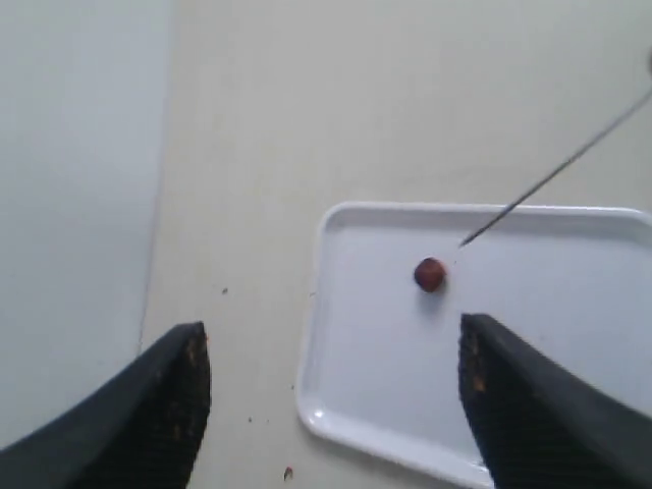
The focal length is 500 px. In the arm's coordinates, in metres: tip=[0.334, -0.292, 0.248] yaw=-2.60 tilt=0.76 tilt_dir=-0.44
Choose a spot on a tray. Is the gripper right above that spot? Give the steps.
Tray: at (562, 274)
Spot straight below the gripper: (508, 354)
Error right in the image ≈ 0.039 m
Error up in the image ≈ 0.053 m
Image right, in the arm's axes = (cos(yaw), sin(yaw)) = (cos(-2.60), sin(-2.60)) = (-0.857, -0.516)
Image up, in the arm's axes = (-sin(yaw), cos(yaw)) = (0.516, -0.857)
Move = error right · image right + error up · image up = 0.039 · (-0.857, -0.516) + 0.053 · (0.516, -0.857) = (-0.006, -0.066) m
New position = tip + move = (0.334, -0.292) + (-0.006, -0.066) = (0.328, -0.358) m
Distance to move = √((-0.006)² + (-0.066)²) = 0.066 m
Lined up (within 0.02 m)? 0.066 ≥ 0.02, so no
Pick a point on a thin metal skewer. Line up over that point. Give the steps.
Thin metal skewer: at (646, 97)
Spot straight below the gripper: (508, 354)
Error right in the image ≈ 0.103 m
Error up in the image ≈ 0.170 m
Image right, in the arm's axes = (cos(yaw), sin(yaw)) = (cos(-2.60), sin(-2.60)) = (-0.857, -0.516)
Image up, in the arm's axes = (-sin(yaw), cos(yaw)) = (0.516, -0.857)
Move = error right · image right + error up · image up = 0.103 · (-0.857, -0.516) + 0.170 · (0.516, -0.857) = (-0.001, -0.199) m
New position = tip + move = (0.334, -0.292) + (-0.001, -0.199) = (0.333, -0.491) m
Distance to move = √((-0.001)² + (-0.199)²) = 0.199 m
Lined up before moving (within 0.02 m)? 0.199 ≥ 0.02, so no
